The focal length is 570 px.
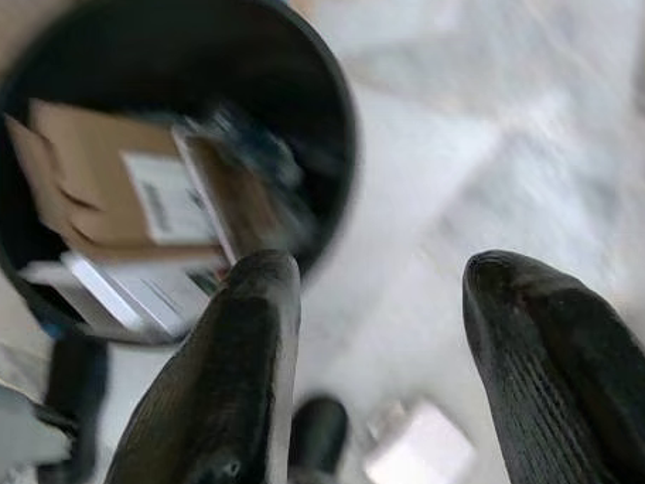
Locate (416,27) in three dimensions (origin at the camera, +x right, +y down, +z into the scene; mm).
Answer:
(111, -254, 676)

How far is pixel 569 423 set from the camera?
6.5 cm

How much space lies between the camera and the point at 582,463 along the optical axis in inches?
2.51

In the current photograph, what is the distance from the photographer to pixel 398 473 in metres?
0.624

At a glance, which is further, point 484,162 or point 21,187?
point 484,162

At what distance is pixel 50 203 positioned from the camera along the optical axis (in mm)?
411

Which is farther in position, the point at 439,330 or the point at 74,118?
the point at 439,330

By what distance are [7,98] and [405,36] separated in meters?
0.440

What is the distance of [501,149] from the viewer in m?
0.666

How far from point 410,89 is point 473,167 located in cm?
11.6

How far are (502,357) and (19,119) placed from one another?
1.522 feet

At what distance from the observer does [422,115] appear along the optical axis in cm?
66.8

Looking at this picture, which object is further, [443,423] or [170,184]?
[443,423]

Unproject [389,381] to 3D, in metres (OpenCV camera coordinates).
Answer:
(0.073, 0.152, 0.636)

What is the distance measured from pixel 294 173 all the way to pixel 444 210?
0.590 ft

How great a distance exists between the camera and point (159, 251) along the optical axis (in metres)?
0.459

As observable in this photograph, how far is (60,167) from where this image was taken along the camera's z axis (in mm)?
418
